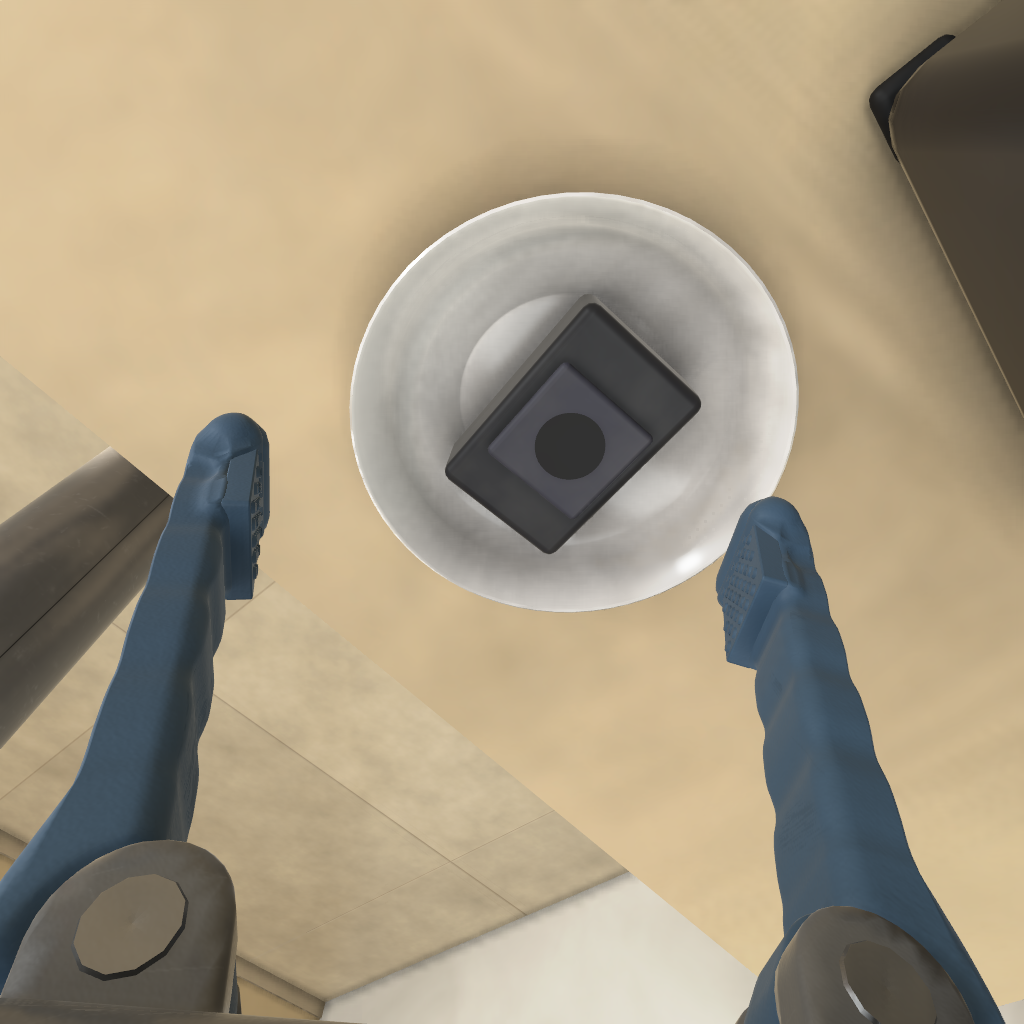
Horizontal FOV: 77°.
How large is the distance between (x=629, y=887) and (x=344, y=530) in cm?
186.3

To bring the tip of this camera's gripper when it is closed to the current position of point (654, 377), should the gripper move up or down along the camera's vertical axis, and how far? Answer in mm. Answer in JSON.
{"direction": "up", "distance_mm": 65}

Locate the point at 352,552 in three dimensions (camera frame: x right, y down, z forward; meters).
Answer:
(-0.109, 0.028, 0.442)

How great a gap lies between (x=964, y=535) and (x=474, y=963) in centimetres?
220.8

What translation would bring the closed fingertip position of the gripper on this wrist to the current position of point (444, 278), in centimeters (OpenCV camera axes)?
(-3.2, -11.6, 14.6)

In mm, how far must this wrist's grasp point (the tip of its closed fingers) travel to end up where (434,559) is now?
207

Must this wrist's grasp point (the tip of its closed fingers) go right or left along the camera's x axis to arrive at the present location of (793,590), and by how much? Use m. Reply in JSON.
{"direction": "right", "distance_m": 0.063}

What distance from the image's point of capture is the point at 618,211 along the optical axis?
28.7 cm

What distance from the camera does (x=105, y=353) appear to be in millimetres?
377

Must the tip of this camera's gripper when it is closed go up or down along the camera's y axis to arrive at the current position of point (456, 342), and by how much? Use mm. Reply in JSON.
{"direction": "up", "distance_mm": 93}

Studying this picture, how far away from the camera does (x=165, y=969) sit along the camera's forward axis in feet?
0.190

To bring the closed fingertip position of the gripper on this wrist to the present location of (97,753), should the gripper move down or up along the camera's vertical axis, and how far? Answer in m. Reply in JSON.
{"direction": "down", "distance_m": 0.031}

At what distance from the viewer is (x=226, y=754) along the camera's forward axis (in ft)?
5.615

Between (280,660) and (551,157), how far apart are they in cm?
144.7

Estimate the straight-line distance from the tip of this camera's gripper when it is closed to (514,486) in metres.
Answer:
0.170

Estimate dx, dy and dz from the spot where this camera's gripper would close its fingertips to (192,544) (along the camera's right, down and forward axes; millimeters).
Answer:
(-57, 7, -58)

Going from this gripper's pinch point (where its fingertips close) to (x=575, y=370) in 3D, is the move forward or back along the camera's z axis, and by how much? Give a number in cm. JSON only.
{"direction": "forward", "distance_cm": 13.6}

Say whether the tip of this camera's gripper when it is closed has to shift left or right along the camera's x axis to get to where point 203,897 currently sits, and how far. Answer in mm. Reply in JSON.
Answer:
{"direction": "left", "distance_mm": 29}

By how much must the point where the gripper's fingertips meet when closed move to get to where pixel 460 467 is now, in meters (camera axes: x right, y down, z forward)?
(-0.026, -0.022, 0.166)

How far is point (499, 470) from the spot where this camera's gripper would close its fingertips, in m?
0.167
